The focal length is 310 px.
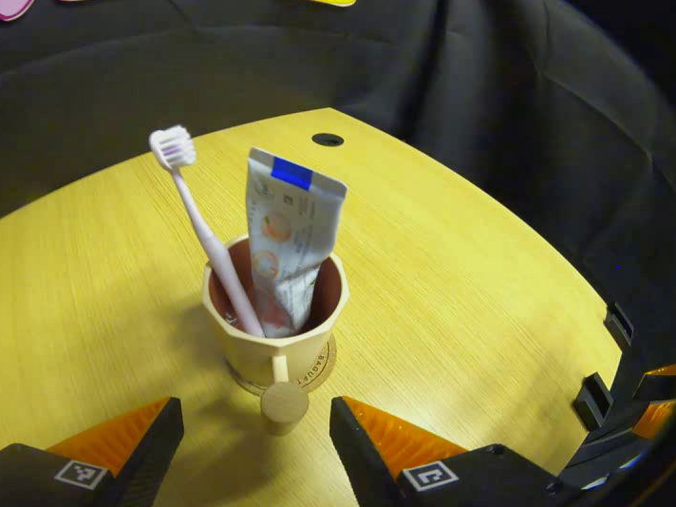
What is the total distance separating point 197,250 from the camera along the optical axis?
282 mm

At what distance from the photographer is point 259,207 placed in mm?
128

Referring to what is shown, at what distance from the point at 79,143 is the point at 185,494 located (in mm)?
463

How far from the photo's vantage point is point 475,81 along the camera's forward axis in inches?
21.88

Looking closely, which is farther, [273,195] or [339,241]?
[339,241]

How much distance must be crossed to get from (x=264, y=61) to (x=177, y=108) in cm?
15.8

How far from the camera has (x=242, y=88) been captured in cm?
39.0

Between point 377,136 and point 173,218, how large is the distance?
16.18 inches

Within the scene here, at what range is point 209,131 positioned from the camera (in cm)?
42.7

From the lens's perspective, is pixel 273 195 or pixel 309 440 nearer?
pixel 273 195

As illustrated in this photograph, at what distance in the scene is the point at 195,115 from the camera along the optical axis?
37.7 centimetres

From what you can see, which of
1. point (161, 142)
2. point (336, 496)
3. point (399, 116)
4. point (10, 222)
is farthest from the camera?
point (399, 116)

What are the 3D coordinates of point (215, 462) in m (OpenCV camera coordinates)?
(-0.075, 0.170, 0.154)

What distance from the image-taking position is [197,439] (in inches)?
6.42

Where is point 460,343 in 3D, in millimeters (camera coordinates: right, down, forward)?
(124, 93, 267)

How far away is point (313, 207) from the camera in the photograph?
117 mm

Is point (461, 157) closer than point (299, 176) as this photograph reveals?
No

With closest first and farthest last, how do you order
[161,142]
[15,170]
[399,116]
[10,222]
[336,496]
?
[161,142], [336,496], [15,170], [10,222], [399,116]

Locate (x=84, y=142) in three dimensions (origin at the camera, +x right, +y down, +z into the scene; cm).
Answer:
(-32.1, -18.1, 27.4)

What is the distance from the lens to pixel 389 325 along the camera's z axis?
10.52 inches

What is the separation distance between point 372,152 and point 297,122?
0.529 feet

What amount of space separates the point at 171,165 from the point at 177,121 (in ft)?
1.120

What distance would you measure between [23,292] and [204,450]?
27.4 centimetres
